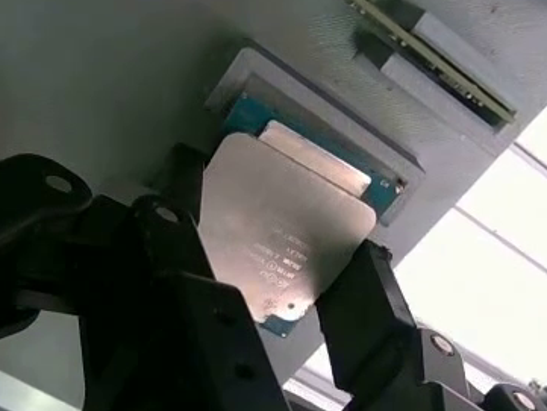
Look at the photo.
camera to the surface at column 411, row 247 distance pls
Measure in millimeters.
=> 179
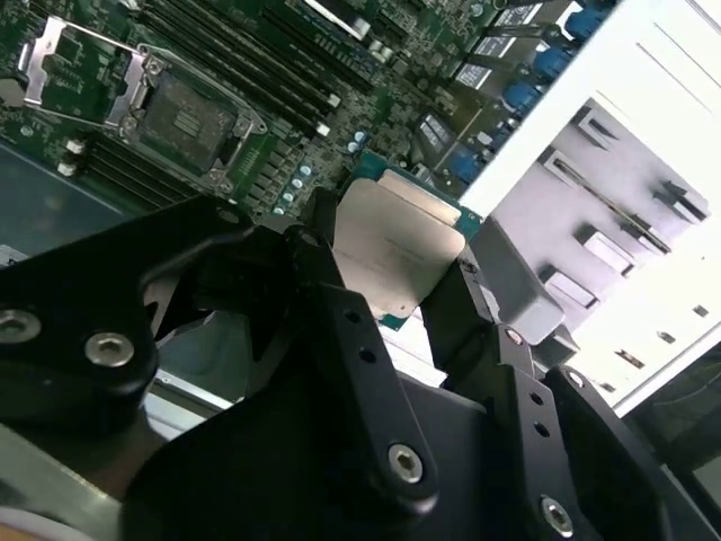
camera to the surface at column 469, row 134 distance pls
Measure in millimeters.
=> 234
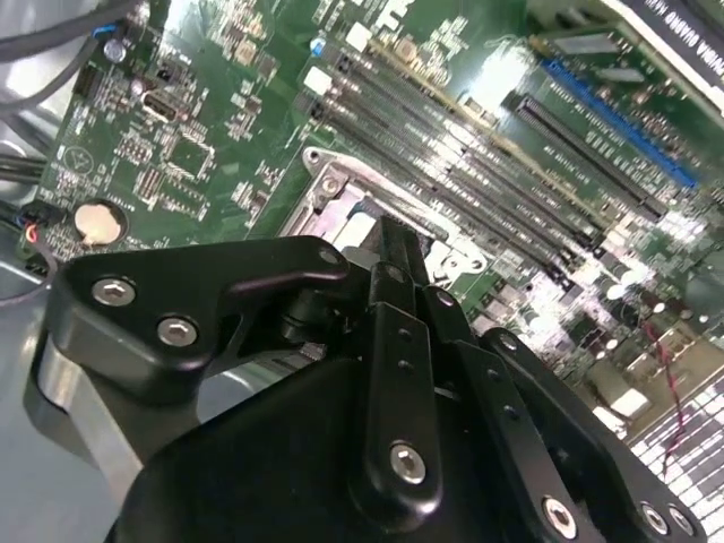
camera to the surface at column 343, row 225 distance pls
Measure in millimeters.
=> 207
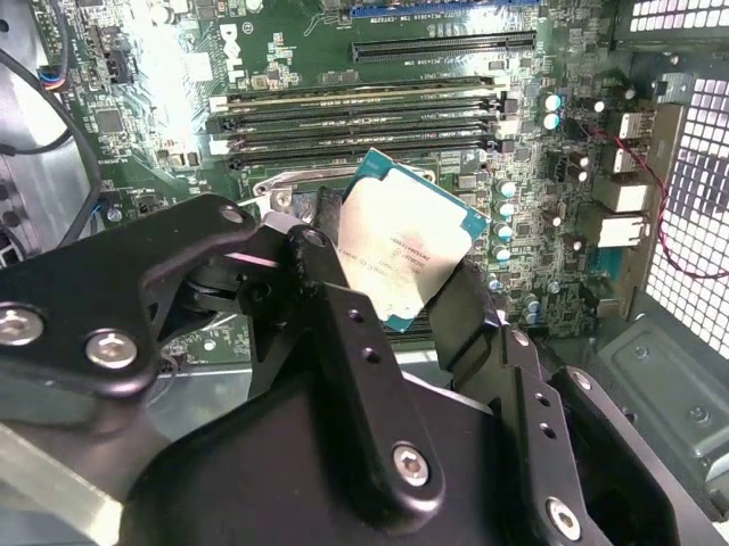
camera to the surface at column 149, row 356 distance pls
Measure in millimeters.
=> 63
